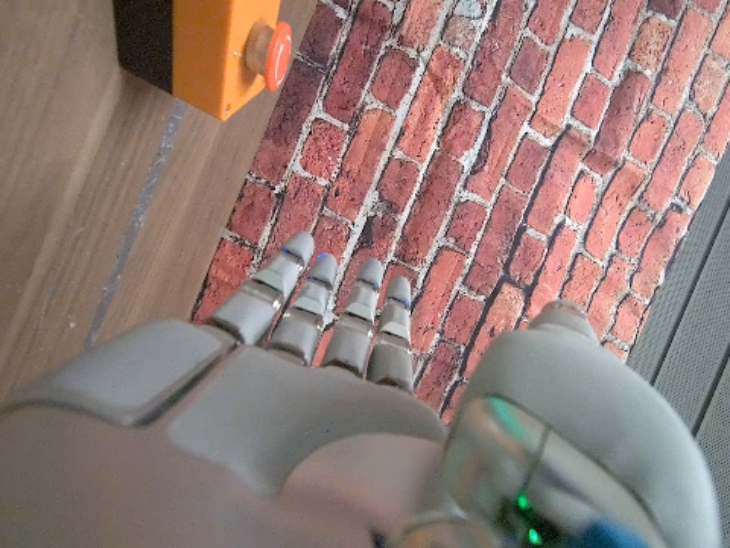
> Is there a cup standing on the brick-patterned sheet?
No, there isn't.
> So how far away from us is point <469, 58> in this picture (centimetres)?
57.8 cm
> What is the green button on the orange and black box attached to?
The button on the orange and black box is red, not green, and it sticks out from the orange part.
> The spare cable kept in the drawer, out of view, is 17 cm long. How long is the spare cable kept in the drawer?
17 cm
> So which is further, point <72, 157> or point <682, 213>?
point <682, 213>
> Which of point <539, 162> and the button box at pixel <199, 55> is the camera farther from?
point <539, 162>
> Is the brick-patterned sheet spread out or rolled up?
The brick-patterned sheet is spread out.
